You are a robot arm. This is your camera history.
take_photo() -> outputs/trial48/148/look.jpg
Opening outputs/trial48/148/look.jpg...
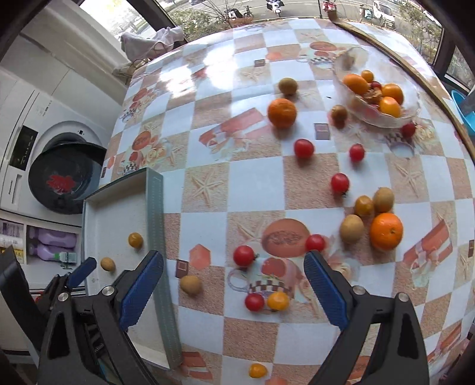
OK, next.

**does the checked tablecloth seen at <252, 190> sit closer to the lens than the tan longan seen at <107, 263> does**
Yes.

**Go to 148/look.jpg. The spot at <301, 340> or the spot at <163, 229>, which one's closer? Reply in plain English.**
The spot at <301, 340> is in front.

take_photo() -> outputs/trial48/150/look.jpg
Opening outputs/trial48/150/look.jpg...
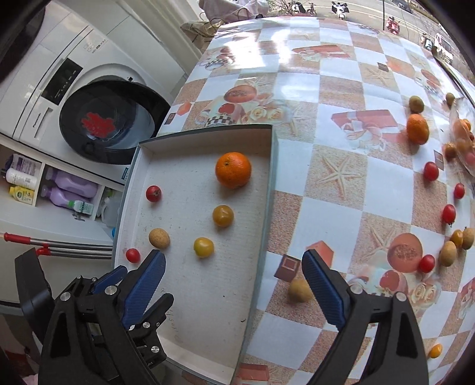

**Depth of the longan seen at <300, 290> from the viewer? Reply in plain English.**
Its depth is about 5.5 in.

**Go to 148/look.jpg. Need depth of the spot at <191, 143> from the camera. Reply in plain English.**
Approximately 10.0 in.

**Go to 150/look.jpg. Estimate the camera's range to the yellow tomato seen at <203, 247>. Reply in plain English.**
The camera is 7.2 in from the yellow tomato seen at <203, 247>.

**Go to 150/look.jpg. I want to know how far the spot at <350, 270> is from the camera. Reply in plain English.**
Depth: 5.6 in.

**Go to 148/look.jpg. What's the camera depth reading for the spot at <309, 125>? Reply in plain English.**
About 7.8 in from the camera.

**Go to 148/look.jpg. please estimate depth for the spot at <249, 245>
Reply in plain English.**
That's 7.7 in.

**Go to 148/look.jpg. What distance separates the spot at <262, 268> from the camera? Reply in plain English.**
I'd estimate 7.2 in.

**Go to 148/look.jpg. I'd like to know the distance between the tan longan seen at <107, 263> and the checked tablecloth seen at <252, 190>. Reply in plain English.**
That's roughly 10.3 in.

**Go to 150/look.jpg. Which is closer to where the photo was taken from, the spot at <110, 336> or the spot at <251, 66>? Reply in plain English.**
It looks like the spot at <110, 336> is nearer.

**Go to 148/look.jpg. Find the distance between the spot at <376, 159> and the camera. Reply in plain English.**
It's 6.3 in away.

